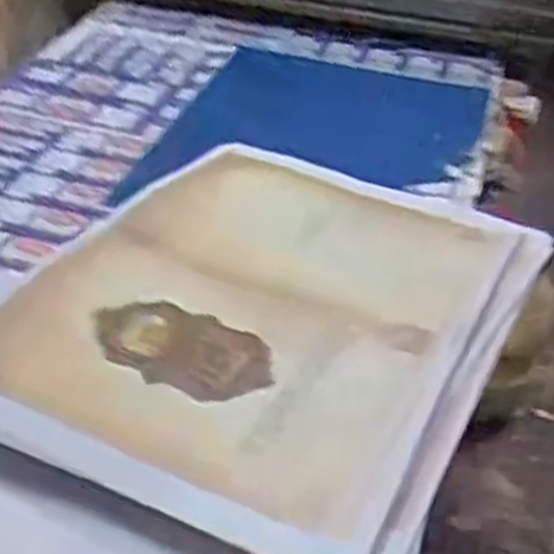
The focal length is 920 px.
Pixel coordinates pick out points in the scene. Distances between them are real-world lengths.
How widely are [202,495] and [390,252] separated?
38.5 cm

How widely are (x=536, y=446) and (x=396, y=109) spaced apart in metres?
0.706

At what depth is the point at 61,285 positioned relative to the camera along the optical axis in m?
0.722

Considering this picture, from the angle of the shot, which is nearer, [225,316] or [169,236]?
[225,316]

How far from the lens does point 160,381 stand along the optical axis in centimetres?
65.1

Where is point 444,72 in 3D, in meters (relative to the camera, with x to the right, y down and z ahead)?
(0.232, -0.282, 1.294)

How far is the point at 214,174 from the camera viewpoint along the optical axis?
889 mm

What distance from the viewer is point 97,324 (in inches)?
27.18

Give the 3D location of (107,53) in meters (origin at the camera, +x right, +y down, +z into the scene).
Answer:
(-0.222, -0.292, 1.237)

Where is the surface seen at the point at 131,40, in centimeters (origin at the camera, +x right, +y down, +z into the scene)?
(-19.7, -31.9, 127.8)

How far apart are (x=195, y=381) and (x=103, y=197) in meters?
0.335

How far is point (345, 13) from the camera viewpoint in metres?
1.384

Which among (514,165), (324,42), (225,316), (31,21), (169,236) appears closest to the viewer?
(225,316)

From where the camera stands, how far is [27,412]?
60.9 cm

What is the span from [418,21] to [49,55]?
1.690 feet

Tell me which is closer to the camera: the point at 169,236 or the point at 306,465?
the point at 306,465

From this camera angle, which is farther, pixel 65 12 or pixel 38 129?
pixel 65 12

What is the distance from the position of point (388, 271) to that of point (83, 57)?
0.569 m

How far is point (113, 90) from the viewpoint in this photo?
1137 millimetres

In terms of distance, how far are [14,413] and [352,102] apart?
93.4cm

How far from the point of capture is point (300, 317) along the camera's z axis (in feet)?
2.315

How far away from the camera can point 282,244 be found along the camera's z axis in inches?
33.51

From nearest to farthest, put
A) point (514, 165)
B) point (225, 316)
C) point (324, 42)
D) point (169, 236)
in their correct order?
point (225, 316) → point (169, 236) → point (324, 42) → point (514, 165)
